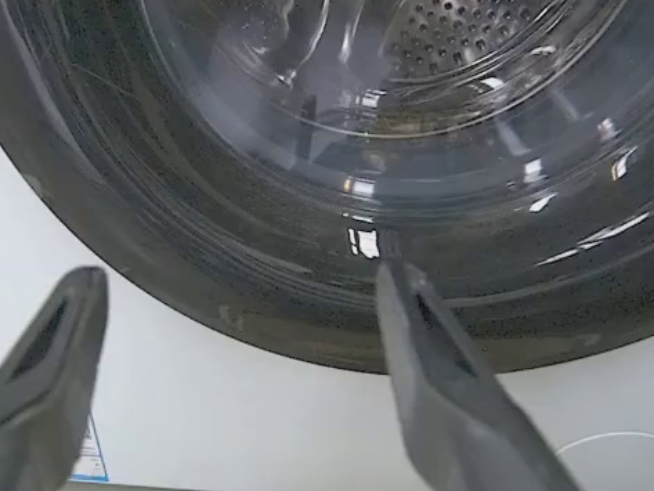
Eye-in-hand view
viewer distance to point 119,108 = 358 mm
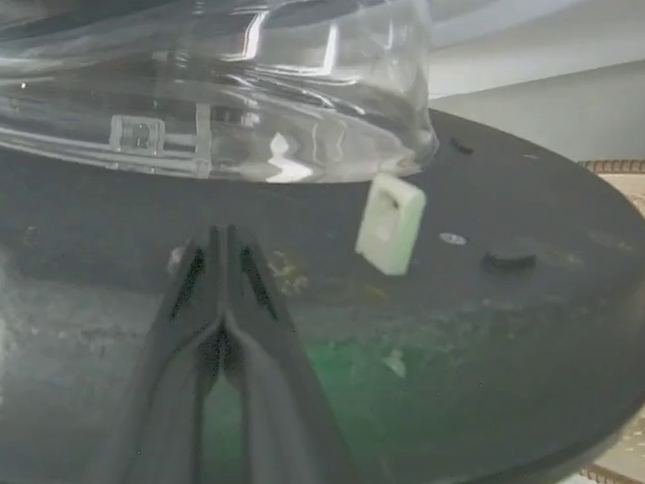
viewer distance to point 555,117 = 636 mm
